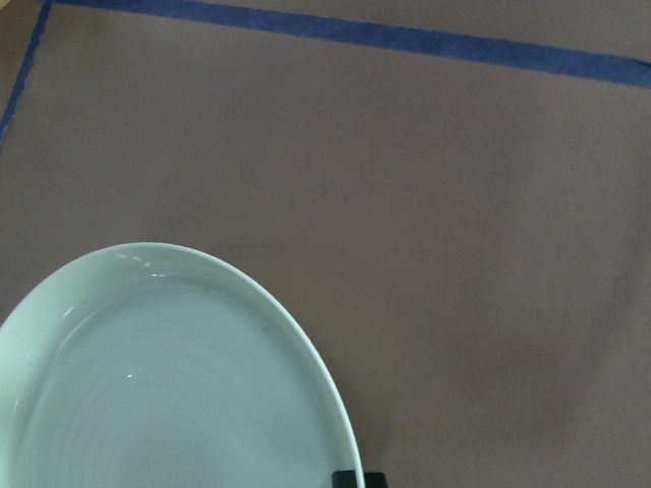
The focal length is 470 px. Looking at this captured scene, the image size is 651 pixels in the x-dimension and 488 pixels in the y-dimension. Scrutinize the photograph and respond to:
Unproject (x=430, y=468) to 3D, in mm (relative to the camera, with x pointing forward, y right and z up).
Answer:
(167, 37, -78)

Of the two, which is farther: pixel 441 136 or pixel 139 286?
pixel 139 286

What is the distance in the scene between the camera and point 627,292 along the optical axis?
152 millimetres

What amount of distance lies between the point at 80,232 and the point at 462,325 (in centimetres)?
18.7

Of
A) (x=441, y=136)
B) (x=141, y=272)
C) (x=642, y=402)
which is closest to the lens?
(x=642, y=402)

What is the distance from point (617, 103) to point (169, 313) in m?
0.186

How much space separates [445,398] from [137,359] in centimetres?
12.7

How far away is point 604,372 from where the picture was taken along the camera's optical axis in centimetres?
15.2

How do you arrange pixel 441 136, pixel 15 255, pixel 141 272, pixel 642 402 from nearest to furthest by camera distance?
pixel 642 402 < pixel 441 136 < pixel 141 272 < pixel 15 255

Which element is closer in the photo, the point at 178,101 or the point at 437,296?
the point at 437,296

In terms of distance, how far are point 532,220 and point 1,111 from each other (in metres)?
0.286

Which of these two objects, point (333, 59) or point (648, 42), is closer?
point (648, 42)

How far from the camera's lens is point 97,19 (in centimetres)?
25.1

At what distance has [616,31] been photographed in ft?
0.542

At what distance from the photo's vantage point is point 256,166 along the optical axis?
0.675ft

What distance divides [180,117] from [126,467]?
0.158 metres

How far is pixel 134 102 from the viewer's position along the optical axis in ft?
0.768

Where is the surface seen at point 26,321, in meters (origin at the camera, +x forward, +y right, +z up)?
(0.209, -0.133, -0.033)

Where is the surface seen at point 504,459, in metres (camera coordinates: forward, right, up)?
(0.160, 0.060, -0.072)

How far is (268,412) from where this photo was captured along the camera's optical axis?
0.598 feet

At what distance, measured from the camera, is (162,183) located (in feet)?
0.729

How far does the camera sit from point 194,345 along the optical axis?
7.63 inches

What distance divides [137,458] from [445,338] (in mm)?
138
